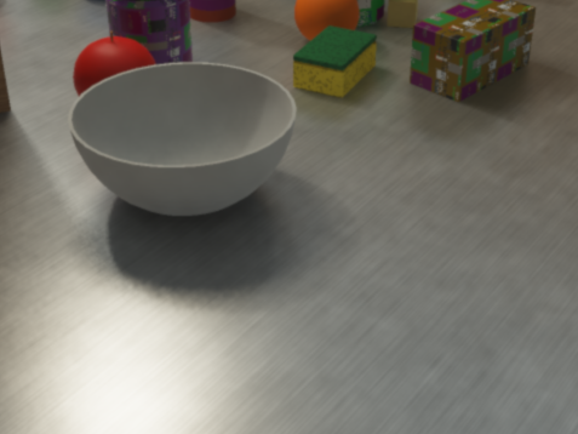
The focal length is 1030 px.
* **larger camera distance the block at 402,9 or the jar at 152,9:** the block
* **distance between the spot at pixel 212,253 and the box at 471,45:** 37 centimetres
* **the jar at 152,9 distance from the block at 402,9:** 32 centimetres
* **distance from the spot at pixel 303,121 to the spot at pixel 421,80:** 15 centimetres
* **the box at 471,45 observed depth:** 103 centimetres
* **the spot at pixel 11,113 z distance from camera:** 103 centimetres
* **the spot at pixel 49,420 z-depth:** 67 centimetres
